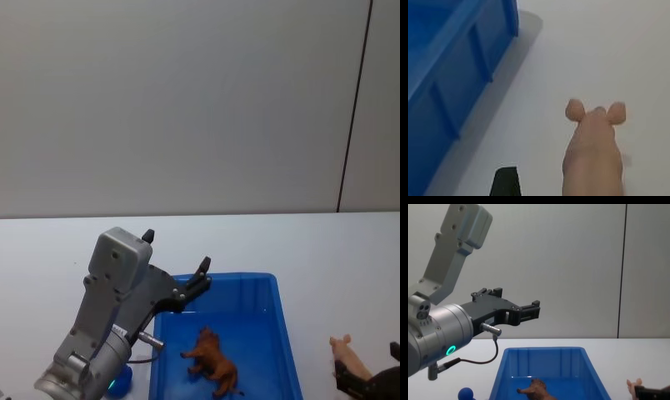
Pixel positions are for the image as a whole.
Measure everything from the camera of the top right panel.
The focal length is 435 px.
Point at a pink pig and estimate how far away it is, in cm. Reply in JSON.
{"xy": [591, 185], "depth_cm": 18.4}
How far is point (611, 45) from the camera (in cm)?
32.2
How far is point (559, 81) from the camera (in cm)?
29.5
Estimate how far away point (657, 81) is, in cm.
29.9
